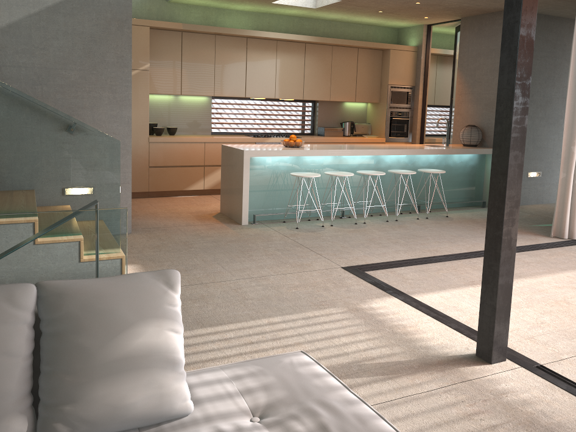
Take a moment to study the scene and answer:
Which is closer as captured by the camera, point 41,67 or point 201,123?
point 41,67

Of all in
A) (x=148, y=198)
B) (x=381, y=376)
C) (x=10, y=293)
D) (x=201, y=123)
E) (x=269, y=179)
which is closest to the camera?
(x=10, y=293)

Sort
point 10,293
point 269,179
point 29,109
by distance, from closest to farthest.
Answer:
point 10,293
point 29,109
point 269,179

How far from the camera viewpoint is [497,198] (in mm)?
3070

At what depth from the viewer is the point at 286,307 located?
13.0 ft

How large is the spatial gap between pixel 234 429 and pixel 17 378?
2.27 feet

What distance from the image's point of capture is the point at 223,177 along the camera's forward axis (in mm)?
6955

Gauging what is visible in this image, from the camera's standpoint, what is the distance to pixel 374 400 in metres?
2.80

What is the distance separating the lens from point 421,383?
2978mm

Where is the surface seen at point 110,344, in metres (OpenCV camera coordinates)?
(-0.57, 0.41, 1.76)

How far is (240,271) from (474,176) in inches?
191

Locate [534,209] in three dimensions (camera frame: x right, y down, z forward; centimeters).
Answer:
(376, -11, 824)

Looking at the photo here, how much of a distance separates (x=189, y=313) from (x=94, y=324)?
207cm

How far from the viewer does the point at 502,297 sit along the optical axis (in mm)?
3154

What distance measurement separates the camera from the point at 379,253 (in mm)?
5469

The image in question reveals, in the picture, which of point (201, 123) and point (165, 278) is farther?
point (201, 123)

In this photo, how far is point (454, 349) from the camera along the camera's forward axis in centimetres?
340

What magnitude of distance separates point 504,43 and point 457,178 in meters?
5.30

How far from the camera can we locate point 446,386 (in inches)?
117

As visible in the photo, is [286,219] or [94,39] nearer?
[94,39]

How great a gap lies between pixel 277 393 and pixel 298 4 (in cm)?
709

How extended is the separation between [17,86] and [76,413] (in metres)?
4.34

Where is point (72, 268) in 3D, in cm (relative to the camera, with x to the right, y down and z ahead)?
(-93, 23, 235)
